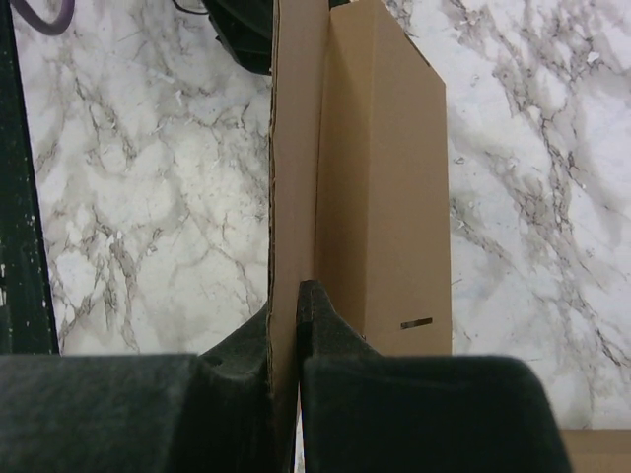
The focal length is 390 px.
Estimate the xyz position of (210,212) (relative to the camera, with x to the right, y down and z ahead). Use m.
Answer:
(-0.103, -0.025, 0.374)

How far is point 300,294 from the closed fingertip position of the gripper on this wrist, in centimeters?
2.5

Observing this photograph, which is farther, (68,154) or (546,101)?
(68,154)

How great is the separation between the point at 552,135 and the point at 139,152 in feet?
1.293

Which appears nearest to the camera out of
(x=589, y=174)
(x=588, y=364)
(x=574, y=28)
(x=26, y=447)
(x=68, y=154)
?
(x=26, y=447)

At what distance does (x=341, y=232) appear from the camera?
0.624ft

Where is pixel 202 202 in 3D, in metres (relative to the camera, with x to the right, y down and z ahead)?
(-0.111, -0.035, 0.377)

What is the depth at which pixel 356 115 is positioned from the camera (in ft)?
0.654

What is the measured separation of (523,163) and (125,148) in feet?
1.264

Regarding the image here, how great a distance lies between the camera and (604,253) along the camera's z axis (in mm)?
316

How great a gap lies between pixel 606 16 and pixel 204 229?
41.8 cm

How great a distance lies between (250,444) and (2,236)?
0.476 meters

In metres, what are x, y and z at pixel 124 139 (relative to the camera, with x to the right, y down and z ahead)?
(-0.201, -0.103, 0.402)

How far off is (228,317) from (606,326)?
0.317m

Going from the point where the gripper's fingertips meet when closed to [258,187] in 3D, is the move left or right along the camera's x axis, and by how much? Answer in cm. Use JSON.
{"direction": "left", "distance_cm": 4.9}

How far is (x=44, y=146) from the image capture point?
41.6 cm

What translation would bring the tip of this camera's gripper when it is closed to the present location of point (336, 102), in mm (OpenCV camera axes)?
(17, -89, 54)

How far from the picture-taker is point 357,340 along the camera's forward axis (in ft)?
0.284

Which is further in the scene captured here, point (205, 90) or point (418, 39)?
point (205, 90)

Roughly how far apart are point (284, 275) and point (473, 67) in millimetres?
338

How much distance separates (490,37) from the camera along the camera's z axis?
36.1 cm

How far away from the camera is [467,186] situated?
0.342 metres

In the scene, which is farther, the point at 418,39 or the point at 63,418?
the point at 418,39

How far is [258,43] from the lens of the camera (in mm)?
281

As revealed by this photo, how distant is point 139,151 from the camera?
1.302 ft

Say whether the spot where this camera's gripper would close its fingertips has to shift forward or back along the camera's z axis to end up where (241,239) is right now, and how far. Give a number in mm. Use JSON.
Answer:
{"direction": "forward", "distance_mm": 216}

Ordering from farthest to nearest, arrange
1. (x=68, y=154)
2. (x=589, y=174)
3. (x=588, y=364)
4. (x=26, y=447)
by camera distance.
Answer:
(x=68, y=154), (x=589, y=174), (x=588, y=364), (x=26, y=447)
